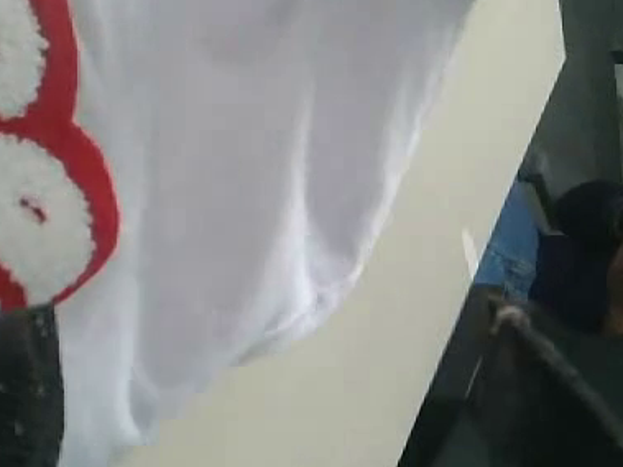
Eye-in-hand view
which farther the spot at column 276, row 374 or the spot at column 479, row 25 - The spot at column 479, row 25
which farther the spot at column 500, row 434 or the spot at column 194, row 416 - The spot at column 194, row 416
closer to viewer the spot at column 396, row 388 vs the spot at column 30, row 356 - The spot at column 30, row 356
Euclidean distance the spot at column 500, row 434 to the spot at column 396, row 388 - 0.376 meters
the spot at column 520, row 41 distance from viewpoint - 0.723 meters
